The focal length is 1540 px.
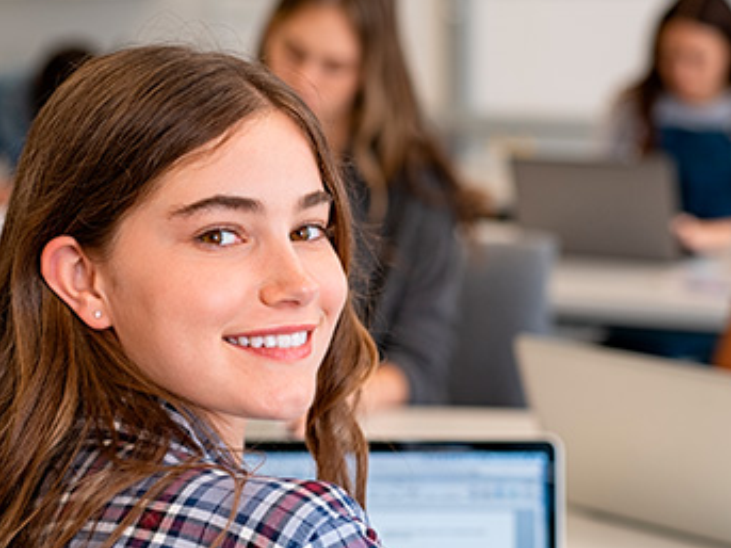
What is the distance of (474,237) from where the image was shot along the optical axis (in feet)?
9.07

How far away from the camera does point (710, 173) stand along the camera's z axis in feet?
13.4

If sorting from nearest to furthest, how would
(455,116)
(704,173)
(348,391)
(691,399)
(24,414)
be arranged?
(24,414) < (348,391) < (691,399) < (704,173) < (455,116)

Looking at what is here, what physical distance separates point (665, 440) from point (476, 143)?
4.05m

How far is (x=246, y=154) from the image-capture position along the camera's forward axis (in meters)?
1.08

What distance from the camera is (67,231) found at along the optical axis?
110 centimetres

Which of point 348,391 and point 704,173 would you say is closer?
point 348,391

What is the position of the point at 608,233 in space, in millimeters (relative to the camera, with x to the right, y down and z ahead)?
(560, -93, 3561)

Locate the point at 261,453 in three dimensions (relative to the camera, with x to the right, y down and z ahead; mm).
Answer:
(-99, 170, 1459)

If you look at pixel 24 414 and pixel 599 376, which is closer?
pixel 24 414

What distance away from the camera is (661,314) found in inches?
125

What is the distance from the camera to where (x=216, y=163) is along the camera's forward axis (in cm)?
107

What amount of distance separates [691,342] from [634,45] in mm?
2146

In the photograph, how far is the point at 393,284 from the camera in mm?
2532

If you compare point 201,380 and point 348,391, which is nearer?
point 201,380

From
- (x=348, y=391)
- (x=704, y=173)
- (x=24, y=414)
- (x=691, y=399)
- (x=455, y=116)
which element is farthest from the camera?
(x=455, y=116)

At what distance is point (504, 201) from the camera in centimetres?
452

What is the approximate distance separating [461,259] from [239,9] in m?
3.61

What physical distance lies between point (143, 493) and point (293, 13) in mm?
1591

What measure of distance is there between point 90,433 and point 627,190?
2.56 m

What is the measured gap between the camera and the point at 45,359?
110 cm

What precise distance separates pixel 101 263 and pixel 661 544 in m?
0.95

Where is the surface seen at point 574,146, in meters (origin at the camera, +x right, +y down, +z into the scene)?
(0.75, -0.46, 5.55)
